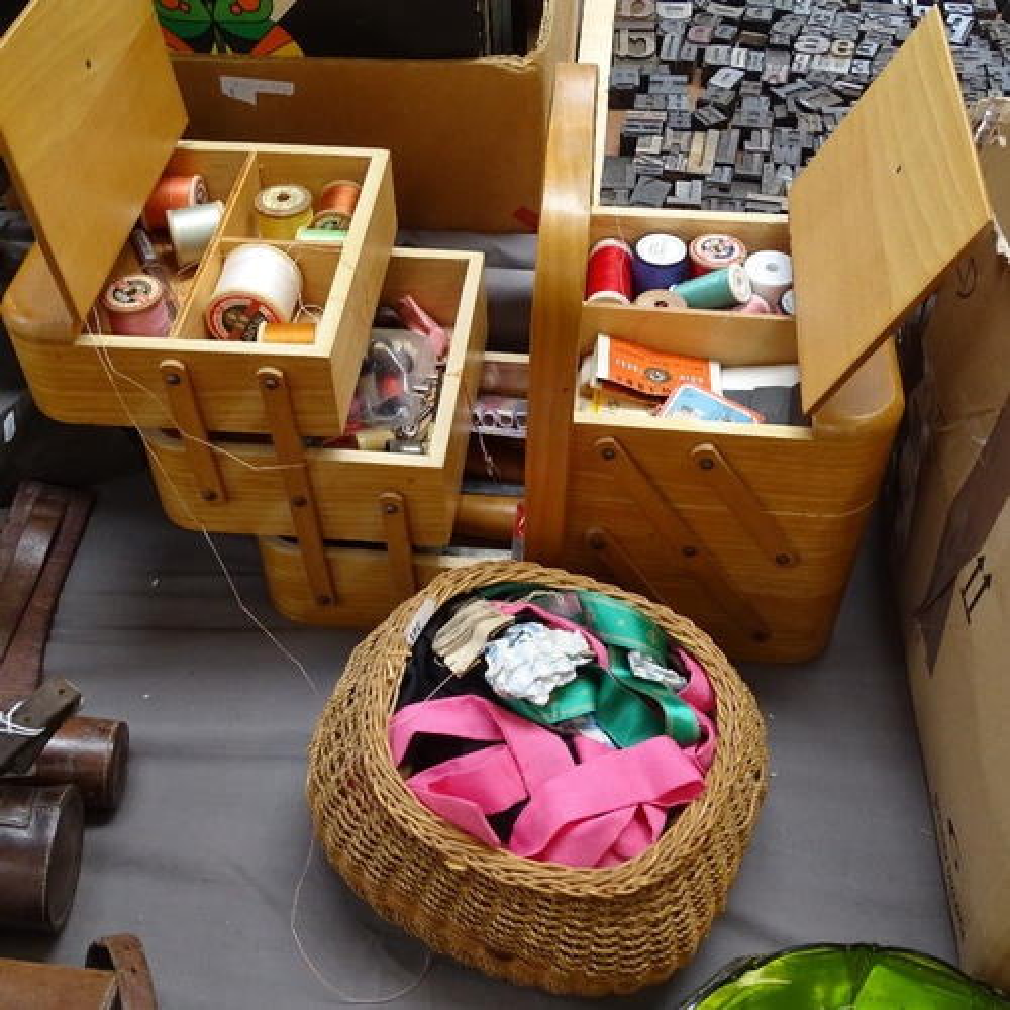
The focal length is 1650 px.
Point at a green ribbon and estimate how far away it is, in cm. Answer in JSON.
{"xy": [615, 685], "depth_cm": 82.4}
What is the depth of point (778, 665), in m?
0.947
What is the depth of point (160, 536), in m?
1.017
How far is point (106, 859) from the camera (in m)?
0.864
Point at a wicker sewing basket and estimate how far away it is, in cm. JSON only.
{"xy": [522, 889], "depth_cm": 74.6}
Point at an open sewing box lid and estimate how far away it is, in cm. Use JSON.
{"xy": [883, 211], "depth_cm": 76.8}
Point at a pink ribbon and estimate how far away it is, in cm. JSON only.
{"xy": [552, 784], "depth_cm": 78.1}
